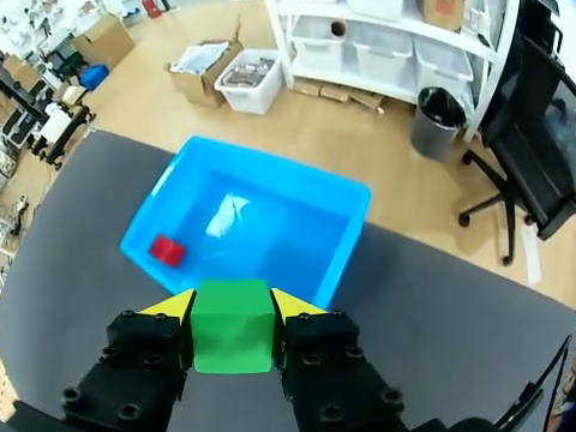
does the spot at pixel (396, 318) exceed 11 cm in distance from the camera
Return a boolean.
true
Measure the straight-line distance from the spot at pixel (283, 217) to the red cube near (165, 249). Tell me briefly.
About 15 cm apart.
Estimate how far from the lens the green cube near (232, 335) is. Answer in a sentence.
I'd say 9 cm.
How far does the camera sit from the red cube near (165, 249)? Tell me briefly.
27 cm, roughly.
